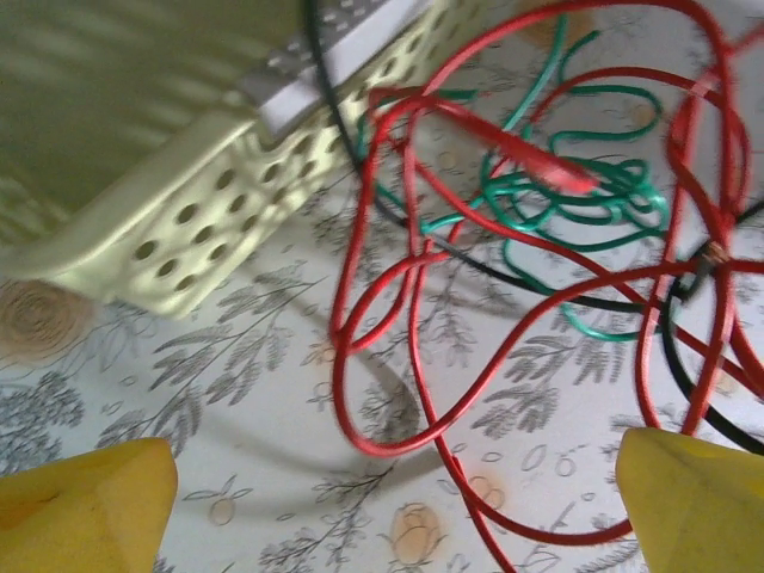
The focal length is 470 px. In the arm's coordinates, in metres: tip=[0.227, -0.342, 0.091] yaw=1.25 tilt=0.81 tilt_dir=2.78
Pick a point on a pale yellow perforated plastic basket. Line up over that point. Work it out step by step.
Pale yellow perforated plastic basket: pixel (158, 239)
Spot straight below the gripper: (386, 459)
Gap right in the picture ≈ -0.063 m
Gap up in the picture ≈ 0.056 m
Picture right, in the arm's axes = (cos(yaw), sin(yaw)) = (cos(1.25), sin(1.25)) = (0.315, 0.949)
Picture up, in the arm's axes = (-sin(yaw), cos(yaw)) = (-0.949, 0.315)
Move = gap right × picture right + gap up × picture up = -0.063 × (0.315, 0.949) + 0.056 × (-0.949, 0.315) = (-0.073, -0.042) m
New position = tip + move = (0.227, -0.342) + (-0.073, -0.042) = (0.154, -0.384) m
Distance to move = √((-0.073)² + (-0.042)²) = 0.084 m
Lined up already (within 0.02 m)? 0.084 ≥ 0.02, so no
